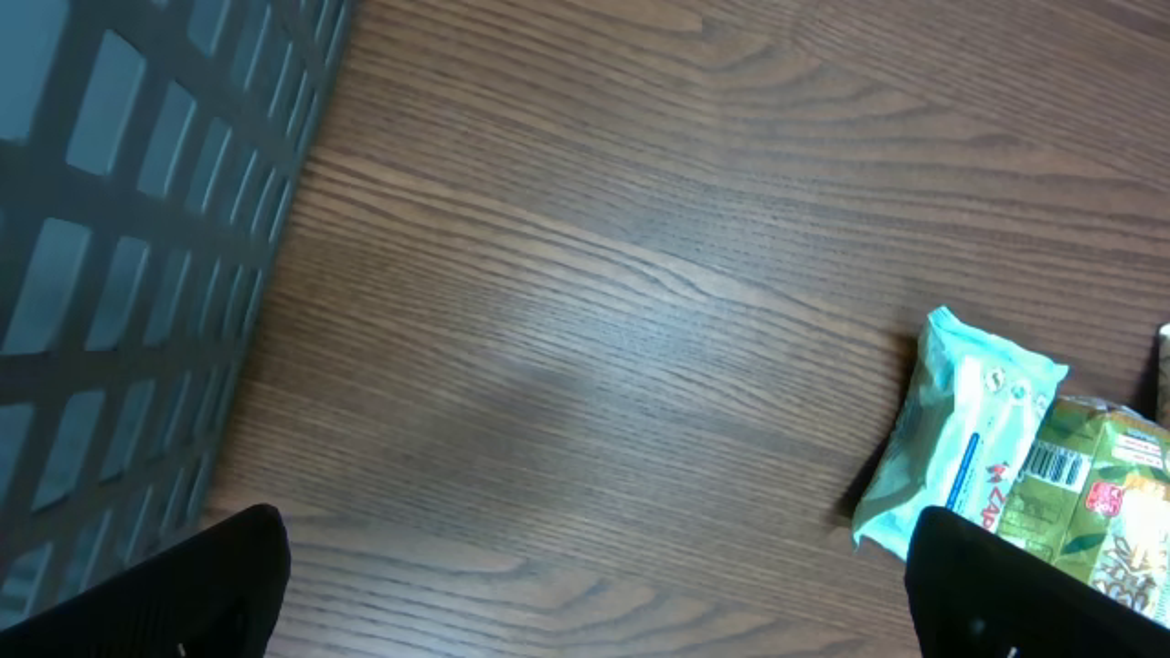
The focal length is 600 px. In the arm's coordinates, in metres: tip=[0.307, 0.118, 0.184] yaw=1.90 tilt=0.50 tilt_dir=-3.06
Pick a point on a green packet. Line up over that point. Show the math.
Green packet: at (1101, 498)
Spot straight below the gripper: (532, 410)
Gap right in the picture ≈ 0.276 m
Gap up in the picture ≈ -0.042 m
Picture right, in the arm's axes = (cos(yaw), sin(yaw)) = (cos(1.90), sin(1.90)) = (-0.323, 0.946)
Picture up, in the arm's axes = (-sin(yaw), cos(yaw)) = (-0.946, -0.323)
Move = gap right × picture right + gap up × picture up = 0.276 × (-0.323, 0.946) + (-0.042) × (-0.946, -0.323) = (-0.049, 0.275) m
Target = tip + move = (0.307, 0.118) + (-0.049, 0.275) = (0.258, 0.393) m
Length of the move = √((-0.049)² + 0.275²) = 0.279 m
Already lined up (within 0.02 m)? 0.279 ≥ 0.02, so no
